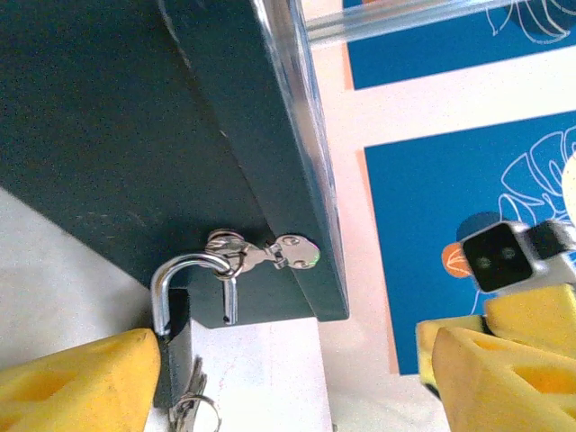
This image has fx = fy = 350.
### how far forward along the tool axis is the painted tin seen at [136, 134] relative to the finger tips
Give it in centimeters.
Roughly 0.8 centimeters.

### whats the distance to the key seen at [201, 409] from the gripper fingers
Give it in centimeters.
Close to 10.2 centimeters.

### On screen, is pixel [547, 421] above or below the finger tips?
Pixel [547, 421] appears below the finger tips in the camera image.

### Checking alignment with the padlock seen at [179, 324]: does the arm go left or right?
Left, judging by the image.

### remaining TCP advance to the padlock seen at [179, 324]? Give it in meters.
That'd be 0.028 meters.

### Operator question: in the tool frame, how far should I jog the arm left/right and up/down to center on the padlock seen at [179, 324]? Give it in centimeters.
It's 4.2 centimeters to the left and 2.1 centimeters down in the gripper's frame.

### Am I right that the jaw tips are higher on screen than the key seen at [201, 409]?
Yes.

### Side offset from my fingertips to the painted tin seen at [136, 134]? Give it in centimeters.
3.5 centimeters to the left.

